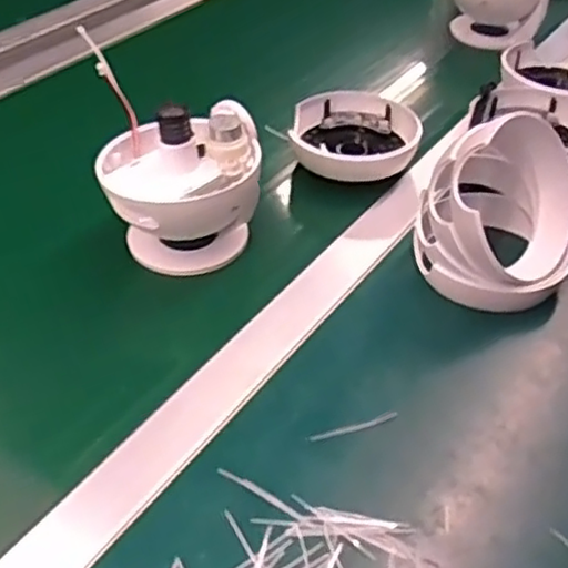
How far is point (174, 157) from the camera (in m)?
0.517
